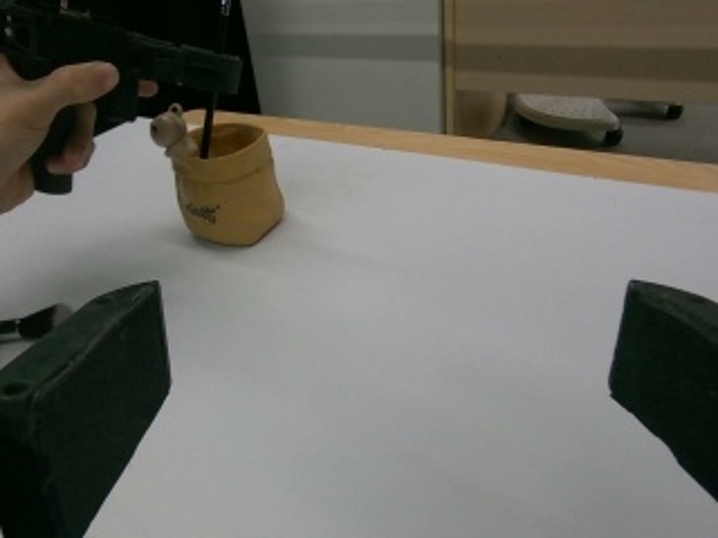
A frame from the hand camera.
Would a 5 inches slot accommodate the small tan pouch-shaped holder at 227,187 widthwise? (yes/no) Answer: yes
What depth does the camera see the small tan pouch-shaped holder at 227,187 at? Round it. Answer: About 36 centimeters.
